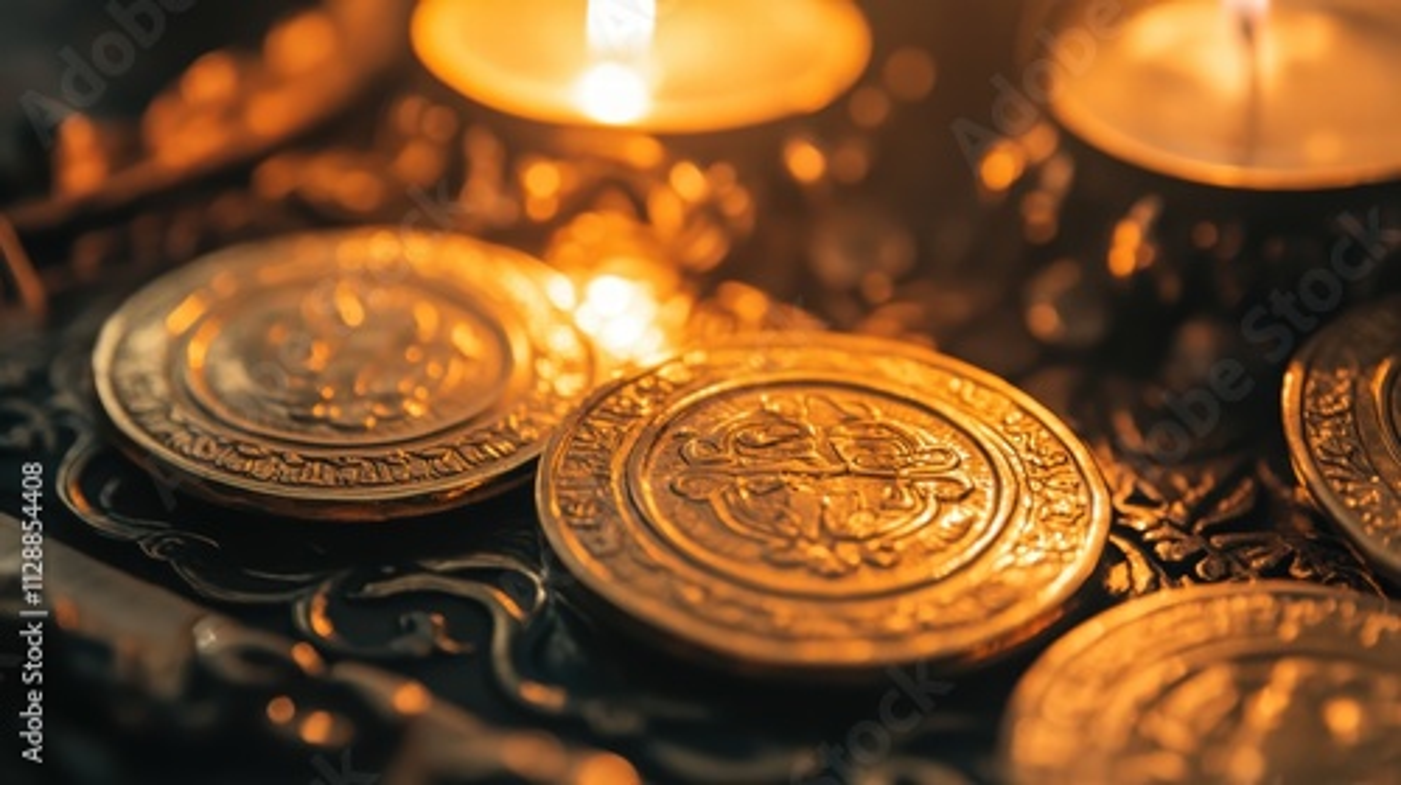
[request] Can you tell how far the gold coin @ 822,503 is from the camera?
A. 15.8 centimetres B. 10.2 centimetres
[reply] A.
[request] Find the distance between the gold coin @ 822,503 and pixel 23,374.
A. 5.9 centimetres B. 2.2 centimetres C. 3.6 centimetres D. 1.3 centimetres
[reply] A.
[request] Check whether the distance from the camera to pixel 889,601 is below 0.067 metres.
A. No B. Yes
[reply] A.
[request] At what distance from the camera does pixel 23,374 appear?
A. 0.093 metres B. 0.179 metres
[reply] B.
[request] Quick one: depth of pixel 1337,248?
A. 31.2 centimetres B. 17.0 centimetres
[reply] B.
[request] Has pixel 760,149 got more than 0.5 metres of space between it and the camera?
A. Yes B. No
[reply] B.
